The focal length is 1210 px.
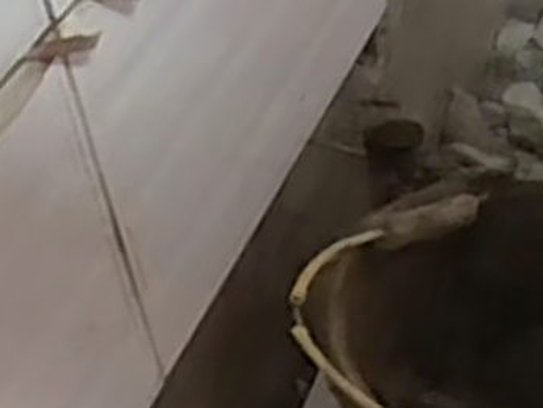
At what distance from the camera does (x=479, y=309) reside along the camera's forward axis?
2.856ft

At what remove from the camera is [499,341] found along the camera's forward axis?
880 mm

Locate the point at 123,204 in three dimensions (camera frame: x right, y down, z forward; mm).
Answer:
(-75, 0, 650)

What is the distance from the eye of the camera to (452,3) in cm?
141.0

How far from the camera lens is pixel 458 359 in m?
0.883

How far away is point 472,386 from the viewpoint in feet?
2.912

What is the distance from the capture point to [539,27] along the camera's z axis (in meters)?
1.516

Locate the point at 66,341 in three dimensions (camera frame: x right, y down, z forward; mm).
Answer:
(-101, 69, 635)

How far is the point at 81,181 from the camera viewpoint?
2.009 ft

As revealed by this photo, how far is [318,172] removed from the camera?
93.1cm

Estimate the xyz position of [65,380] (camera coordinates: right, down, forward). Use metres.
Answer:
(-0.104, 0.091, 0.644)

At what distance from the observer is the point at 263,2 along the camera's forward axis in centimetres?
92.9
